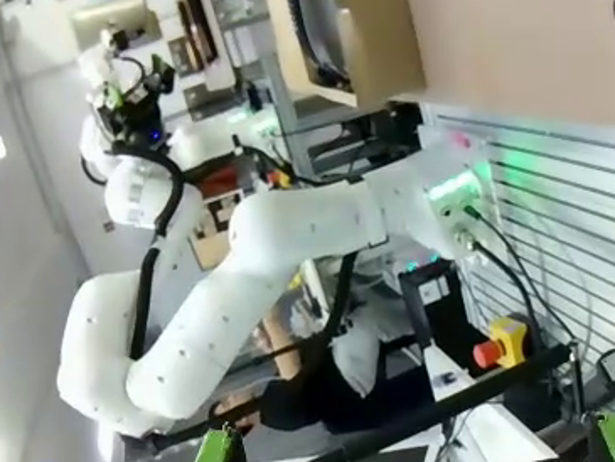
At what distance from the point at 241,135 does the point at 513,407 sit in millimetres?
1865

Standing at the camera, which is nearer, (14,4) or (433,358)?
(433,358)

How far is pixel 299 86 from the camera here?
0.892 metres

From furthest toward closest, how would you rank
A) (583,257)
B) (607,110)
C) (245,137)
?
(245,137), (583,257), (607,110)

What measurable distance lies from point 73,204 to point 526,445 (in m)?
5.996

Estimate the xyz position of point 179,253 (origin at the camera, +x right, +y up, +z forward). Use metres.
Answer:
(-0.240, -0.040, 1.134)

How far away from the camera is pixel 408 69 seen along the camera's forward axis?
0.664m

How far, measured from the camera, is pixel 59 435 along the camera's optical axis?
363.7cm

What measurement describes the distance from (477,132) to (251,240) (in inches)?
14.59

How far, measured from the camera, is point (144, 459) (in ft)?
14.794

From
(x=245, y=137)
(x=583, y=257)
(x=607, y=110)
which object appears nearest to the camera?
(x=607, y=110)

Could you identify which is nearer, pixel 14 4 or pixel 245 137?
pixel 245 137

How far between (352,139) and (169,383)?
2.218m

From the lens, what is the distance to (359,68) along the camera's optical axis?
651mm

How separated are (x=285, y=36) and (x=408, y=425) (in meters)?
0.577

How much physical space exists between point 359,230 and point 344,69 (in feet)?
0.906

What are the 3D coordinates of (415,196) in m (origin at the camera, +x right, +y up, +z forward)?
(0.163, 0.054, 0.926)

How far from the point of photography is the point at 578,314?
0.784 metres

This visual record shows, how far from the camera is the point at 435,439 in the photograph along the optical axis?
121.2cm

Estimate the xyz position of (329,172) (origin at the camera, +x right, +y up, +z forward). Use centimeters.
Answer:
(9.3, 25.6, 270.1)

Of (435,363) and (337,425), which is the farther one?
(337,425)

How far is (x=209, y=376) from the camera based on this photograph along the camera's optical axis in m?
0.852

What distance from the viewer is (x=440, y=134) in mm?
1006
